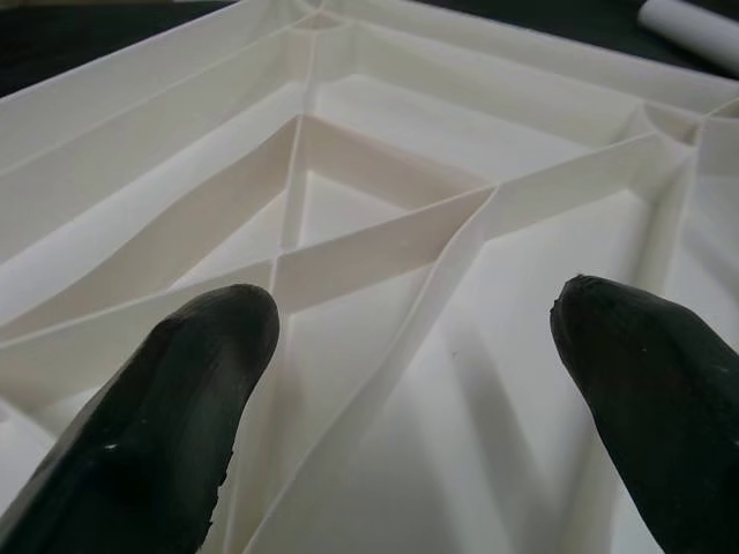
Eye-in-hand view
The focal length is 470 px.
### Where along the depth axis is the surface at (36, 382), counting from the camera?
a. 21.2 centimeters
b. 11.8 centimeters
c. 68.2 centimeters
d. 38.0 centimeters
b

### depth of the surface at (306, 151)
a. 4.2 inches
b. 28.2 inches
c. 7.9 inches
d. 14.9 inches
c

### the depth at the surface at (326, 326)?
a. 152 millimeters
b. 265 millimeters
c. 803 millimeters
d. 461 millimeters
a

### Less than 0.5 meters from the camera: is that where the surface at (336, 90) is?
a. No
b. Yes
b

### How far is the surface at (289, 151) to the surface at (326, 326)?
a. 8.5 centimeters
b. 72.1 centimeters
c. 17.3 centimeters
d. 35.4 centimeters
a

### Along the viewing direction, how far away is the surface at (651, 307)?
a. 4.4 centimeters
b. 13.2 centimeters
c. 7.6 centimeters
c

